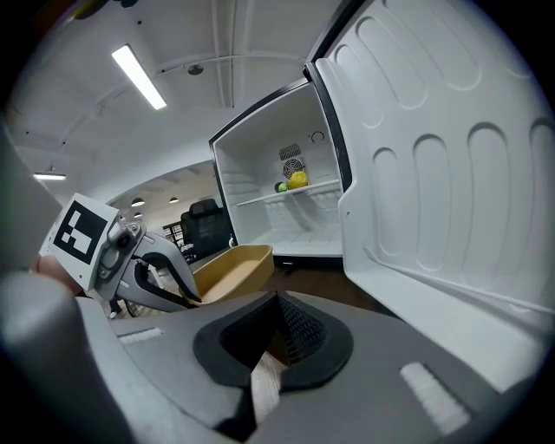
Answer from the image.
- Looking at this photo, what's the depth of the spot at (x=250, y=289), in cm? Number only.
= 17
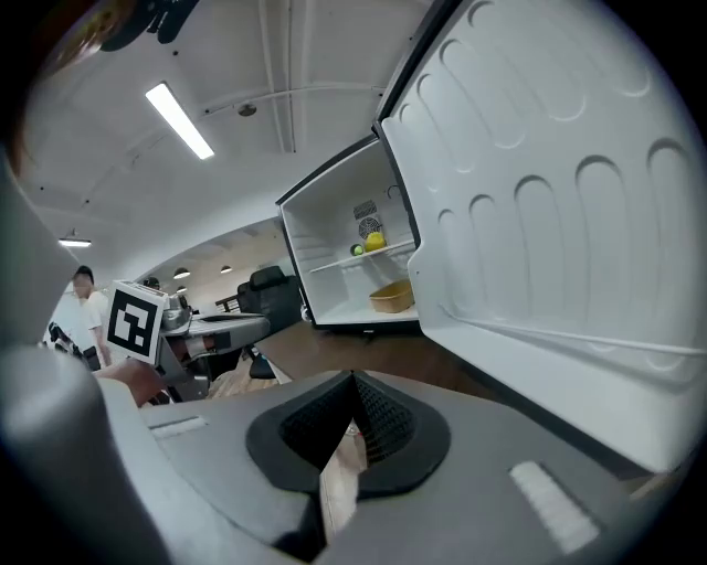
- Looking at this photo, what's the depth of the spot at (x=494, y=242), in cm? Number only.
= 16
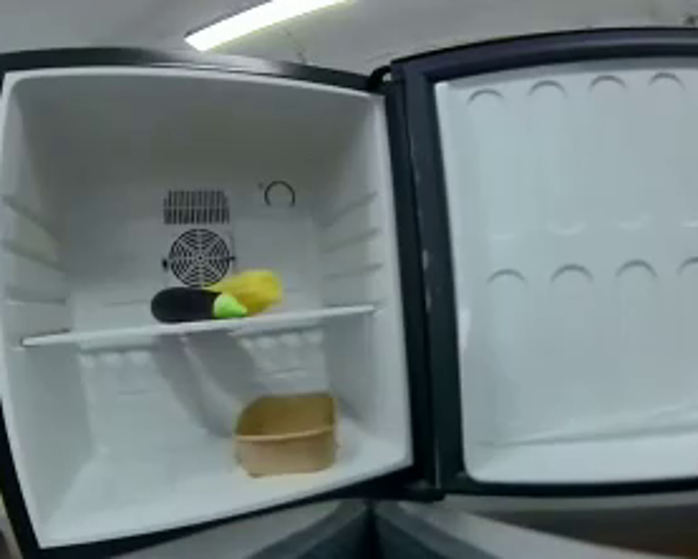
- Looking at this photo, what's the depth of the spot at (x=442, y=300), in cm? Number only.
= 36
